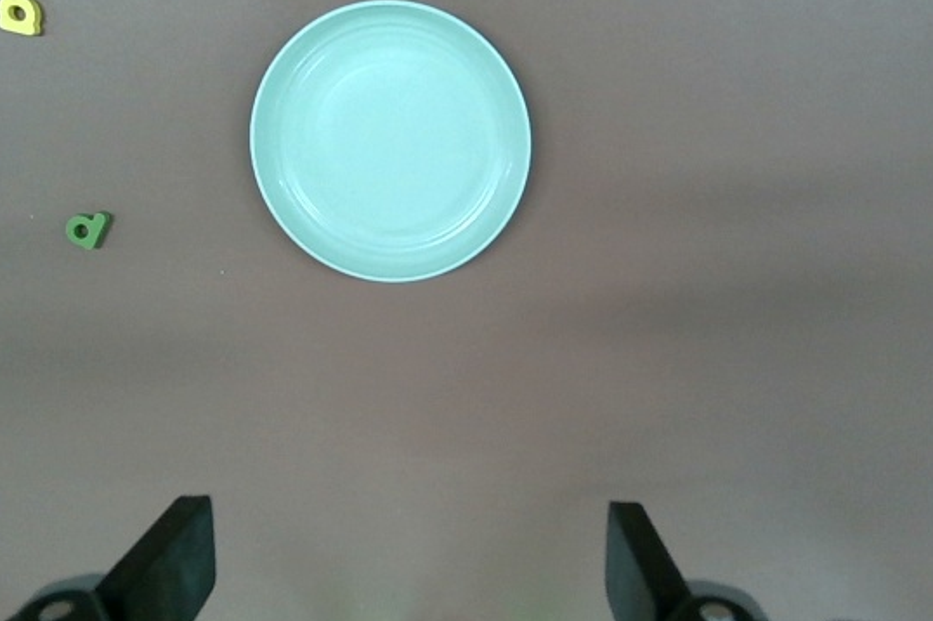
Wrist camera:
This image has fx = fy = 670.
For a two-finger grasp, how wide is the mint-green plate at (392,120)? 197 millimetres
please estimate depth for the mint-green plate at (392,120) 490 millimetres
